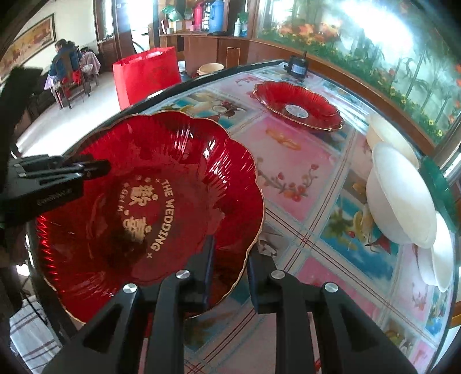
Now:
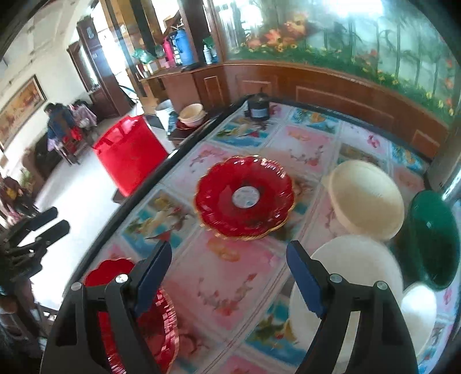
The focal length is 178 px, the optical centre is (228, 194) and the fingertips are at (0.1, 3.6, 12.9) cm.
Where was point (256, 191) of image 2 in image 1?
[304, 110]
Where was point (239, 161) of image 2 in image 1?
[291, 85]
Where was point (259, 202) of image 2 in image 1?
[309, 117]
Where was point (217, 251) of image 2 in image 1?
[277, 139]
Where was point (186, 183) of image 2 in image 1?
[233, 90]
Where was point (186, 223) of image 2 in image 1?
[237, 113]
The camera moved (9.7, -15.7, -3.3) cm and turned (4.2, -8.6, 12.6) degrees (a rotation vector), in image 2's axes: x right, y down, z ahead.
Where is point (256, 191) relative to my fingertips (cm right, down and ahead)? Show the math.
Match in image 1: (304, 110)
Lens distortion: too large to triangulate
Depth by eye: about 29.8 cm
Right of the camera = (x - centre x) * depth / focal length = (256 - 228) * 29.8 / 178 = 4.7 cm
Down from the camera = (y - centre y) * depth / focal length = (191 - 194) * 29.8 / 178 = -0.5 cm
From the fingertips = (right, down, depth) - fingertips = (4.7, -0.5, 29.8) - (0.1, 3.6, 12.9) = (4.6, -4.1, 16.9) cm
Would closing now pinch that exact spot? no
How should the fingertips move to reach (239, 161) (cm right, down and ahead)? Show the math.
Match in image 1: (291, 85)
Lens distortion: too large to triangulate
Depth by eye: about 31.7 cm
Right of the camera = (x - centre x) * depth / focal length = (239 - 228) * 31.7 / 178 = 2.0 cm
Down from the camera = (y - centre y) * depth / focal length = (161 - 194) * 31.7 / 178 = -5.9 cm
From the fingertips = (right, down, depth) - fingertips = (2.0, -5.9, 31.7) - (0.1, 3.6, 12.9) = (1.9, -9.5, 18.8) cm
Would closing now pinch that exact spot? no
